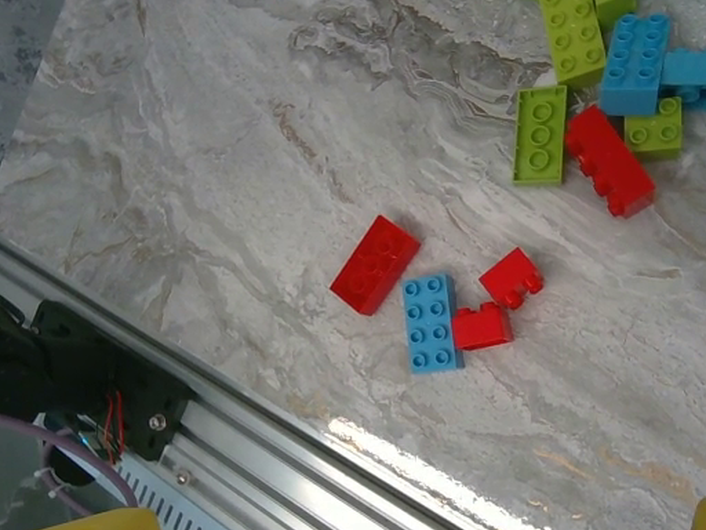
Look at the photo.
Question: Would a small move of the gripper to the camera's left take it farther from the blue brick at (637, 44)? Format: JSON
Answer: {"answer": "yes"}

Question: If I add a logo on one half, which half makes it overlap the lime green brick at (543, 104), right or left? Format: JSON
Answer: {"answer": "right"}

